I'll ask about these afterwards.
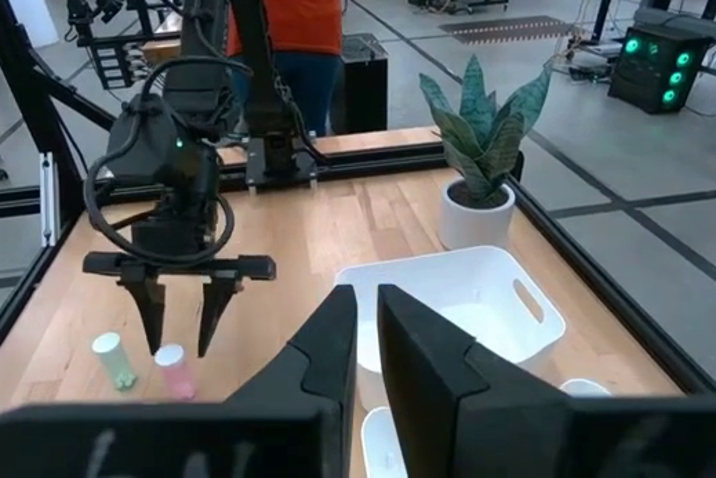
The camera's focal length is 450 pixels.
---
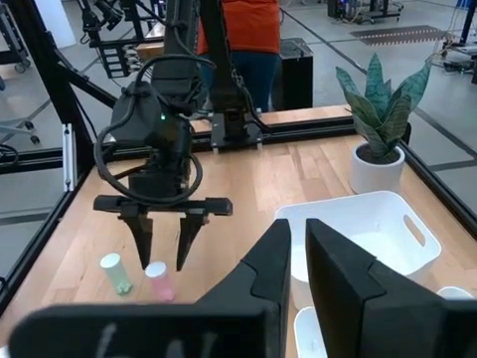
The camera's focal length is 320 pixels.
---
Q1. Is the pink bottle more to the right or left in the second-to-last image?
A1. Left

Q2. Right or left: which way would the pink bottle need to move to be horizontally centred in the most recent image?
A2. Right

